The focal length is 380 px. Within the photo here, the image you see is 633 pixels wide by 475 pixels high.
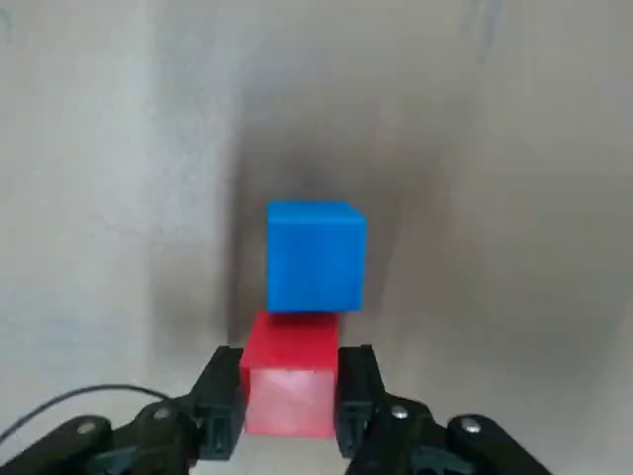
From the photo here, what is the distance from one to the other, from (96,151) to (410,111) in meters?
0.125

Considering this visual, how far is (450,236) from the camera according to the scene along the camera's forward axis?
0.569 ft

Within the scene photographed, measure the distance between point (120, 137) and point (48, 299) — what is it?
74 mm

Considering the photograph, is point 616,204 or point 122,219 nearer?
point 122,219

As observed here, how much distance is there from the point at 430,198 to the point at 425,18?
72 millimetres

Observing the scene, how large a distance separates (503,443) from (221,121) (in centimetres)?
13.9

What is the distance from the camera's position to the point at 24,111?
0.139 m

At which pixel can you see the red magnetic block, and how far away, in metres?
(288, 387), 0.119 metres

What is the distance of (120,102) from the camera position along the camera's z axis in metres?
0.142

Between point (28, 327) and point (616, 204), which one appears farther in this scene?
point (616, 204)

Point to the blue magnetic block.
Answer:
[316, 255]

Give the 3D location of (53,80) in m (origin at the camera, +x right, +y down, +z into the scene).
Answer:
(-0.097, -0.059, 0.138)

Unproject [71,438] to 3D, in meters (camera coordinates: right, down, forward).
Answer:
(-0.058, 0.046, 0.088)

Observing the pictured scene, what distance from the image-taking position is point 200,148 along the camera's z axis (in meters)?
0.150

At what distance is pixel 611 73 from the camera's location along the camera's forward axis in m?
0.164

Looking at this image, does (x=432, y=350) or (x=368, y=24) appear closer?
(x=368, y=24)

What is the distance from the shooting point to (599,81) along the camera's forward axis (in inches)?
6.45

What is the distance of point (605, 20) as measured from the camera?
0.517ft

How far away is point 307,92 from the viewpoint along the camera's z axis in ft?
0.492
